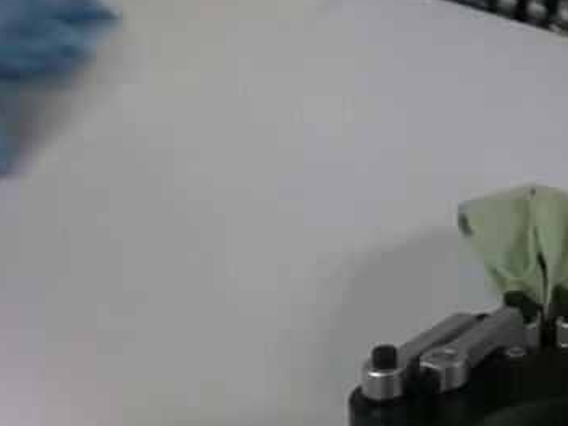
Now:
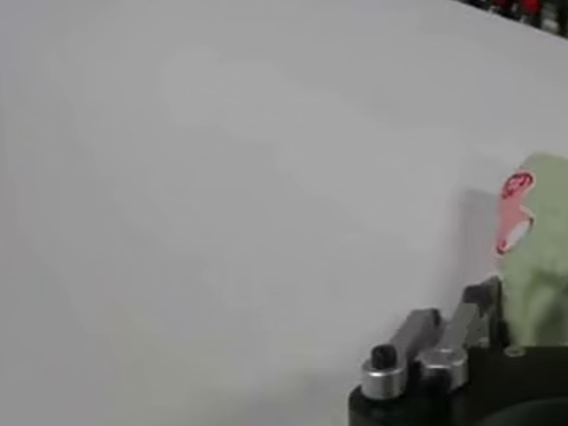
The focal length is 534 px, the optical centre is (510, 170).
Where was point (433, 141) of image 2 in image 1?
out of view
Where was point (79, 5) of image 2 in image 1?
[359, 89]
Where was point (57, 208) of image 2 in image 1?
[396, 262]
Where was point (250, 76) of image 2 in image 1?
[488, 143]
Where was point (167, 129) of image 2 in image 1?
[445, 194]
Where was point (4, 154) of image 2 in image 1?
[352, 218]
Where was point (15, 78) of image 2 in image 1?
[340, 156]
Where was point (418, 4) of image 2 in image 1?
out of view
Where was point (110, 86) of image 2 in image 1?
[398, 158]
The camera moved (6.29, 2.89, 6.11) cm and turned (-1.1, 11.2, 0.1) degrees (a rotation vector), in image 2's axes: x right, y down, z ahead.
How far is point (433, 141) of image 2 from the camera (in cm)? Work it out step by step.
Match in image 1: out of view, so can't triangulate
Depth ≈ 32.3 cm
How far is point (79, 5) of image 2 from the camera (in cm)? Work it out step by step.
Match in image 1: (359, 89)
Lens distortion: small
Corrected for the turn = (359, 89) rotated by (1.1, -11.2, -0.1) degrees = (237, 72)
Parallax in x = 237 − 79 = 158 px
Pixels from centre = 237 − 510 = -273 px
Depth = (focal length × move right − pixels from centre × move ahead) / parallax = (534 × 6.29 − (-273) × 6.11) / 158 = (3358.86 − (-1668.03)) / 158 = 5026.89 / 158 = 31.8 cm
